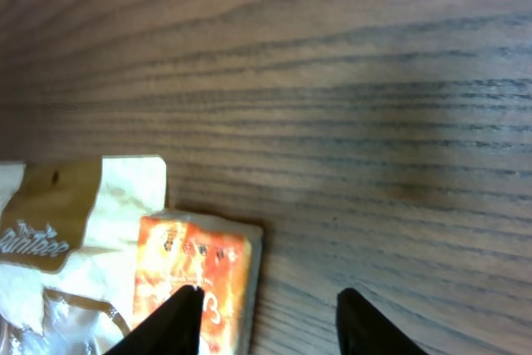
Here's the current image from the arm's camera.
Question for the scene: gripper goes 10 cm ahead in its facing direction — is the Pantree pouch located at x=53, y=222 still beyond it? Nope.
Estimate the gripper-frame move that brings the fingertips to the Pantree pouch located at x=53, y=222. Left 12.1 cm, then down 2.5 cm, then forward 8.3 cm.
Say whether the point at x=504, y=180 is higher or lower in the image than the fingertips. Higher.
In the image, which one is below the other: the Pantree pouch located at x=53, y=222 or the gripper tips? The gripper tips.
